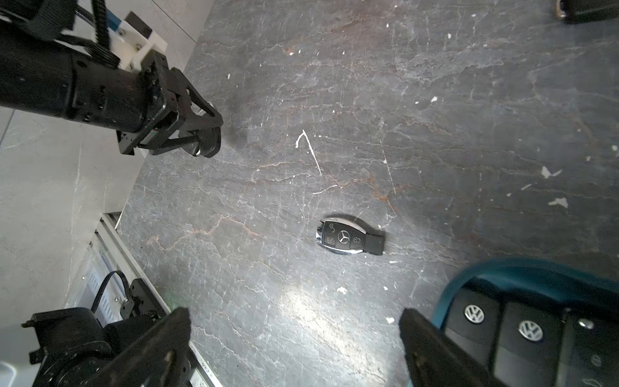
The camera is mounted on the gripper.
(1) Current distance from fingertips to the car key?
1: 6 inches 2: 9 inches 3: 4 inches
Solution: 1: 6 inches
